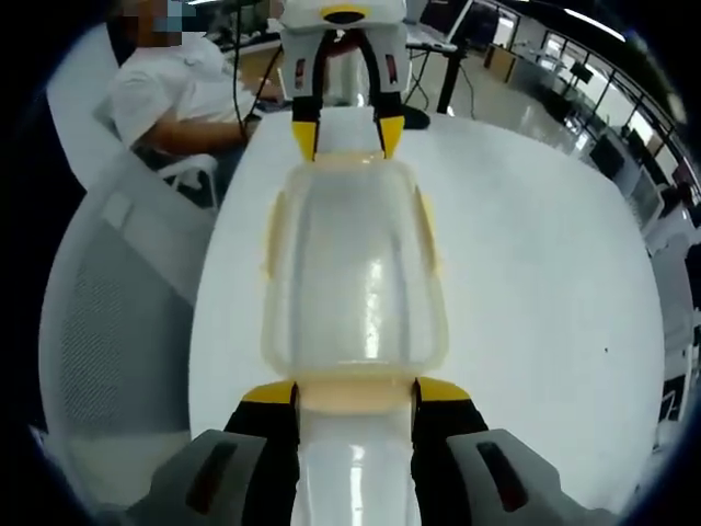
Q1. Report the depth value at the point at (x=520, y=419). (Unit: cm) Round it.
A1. Depth: 16 cm.

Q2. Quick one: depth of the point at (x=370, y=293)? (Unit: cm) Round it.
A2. About 19 cm from the camera.

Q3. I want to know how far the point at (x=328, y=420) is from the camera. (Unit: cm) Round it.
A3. I'd say 18 cm.

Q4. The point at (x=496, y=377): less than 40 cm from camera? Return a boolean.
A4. True

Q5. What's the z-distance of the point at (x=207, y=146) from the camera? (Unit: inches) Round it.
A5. The point at (x=207, y=146) sits about 18 in away.

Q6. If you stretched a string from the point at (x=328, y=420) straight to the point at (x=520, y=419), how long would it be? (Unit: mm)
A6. They're about 212 mm apart.

